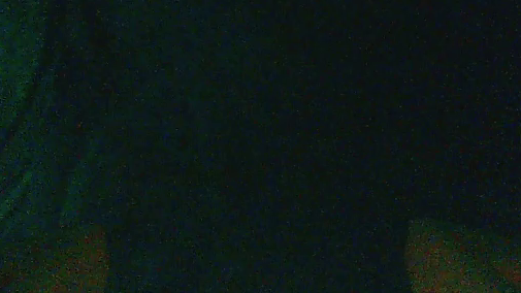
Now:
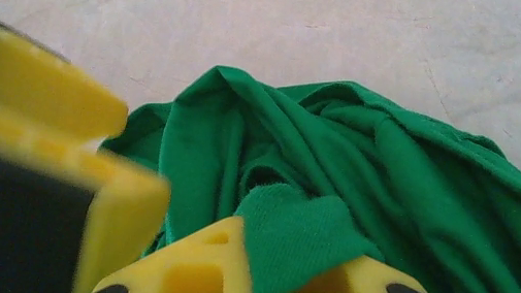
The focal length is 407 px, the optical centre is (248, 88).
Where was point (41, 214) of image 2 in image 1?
moved
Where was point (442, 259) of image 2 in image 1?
moved
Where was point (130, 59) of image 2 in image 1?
out of view
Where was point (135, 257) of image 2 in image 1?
moved
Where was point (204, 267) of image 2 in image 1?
moved
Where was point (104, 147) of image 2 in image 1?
out of view
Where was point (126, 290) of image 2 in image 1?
on the gripper
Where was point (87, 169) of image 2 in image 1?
moved
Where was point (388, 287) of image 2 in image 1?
on the gripper
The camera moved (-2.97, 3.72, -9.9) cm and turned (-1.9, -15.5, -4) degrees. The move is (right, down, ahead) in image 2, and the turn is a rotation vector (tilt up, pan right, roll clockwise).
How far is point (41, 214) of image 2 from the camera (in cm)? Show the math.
Same point in image 1: it moved, so can't triangulate
Depth by eye ≈ 8.1 cm
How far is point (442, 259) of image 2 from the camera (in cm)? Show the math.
Same point in image 1: it moved, so can't triangulate
Depth by eye ≈ 12.9 cm
